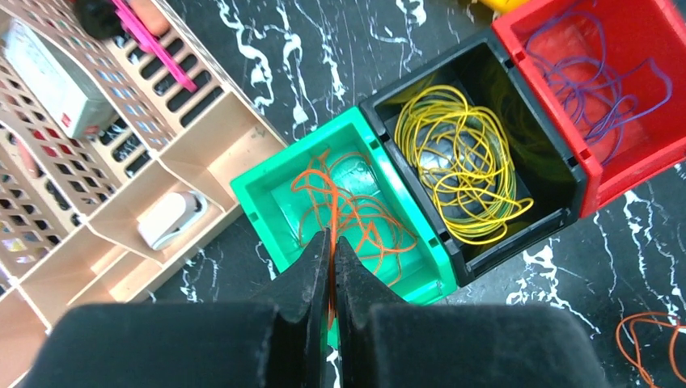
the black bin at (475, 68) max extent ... 7.0 inches
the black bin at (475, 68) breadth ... 4.6 inches
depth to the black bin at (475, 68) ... 11.9 inches
